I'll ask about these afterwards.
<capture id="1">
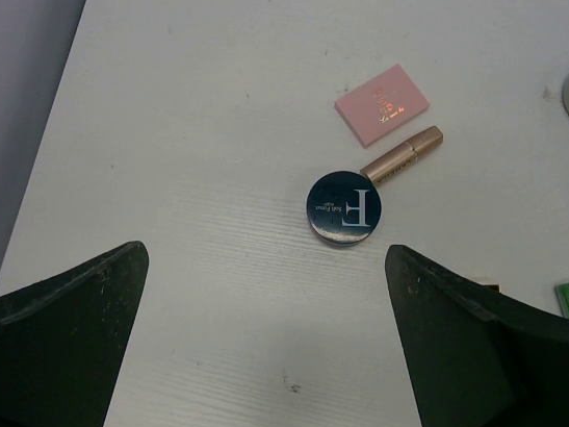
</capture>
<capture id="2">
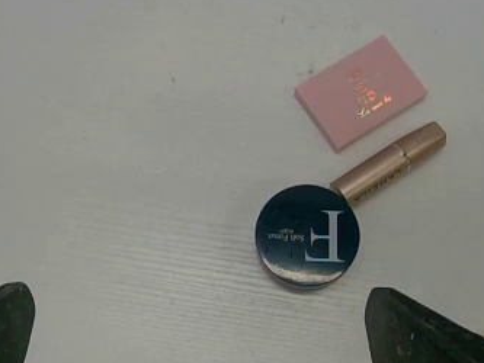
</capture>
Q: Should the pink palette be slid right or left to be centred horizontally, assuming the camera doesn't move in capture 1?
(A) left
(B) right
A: (A) left
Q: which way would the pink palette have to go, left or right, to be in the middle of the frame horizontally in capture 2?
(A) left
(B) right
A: (A) left
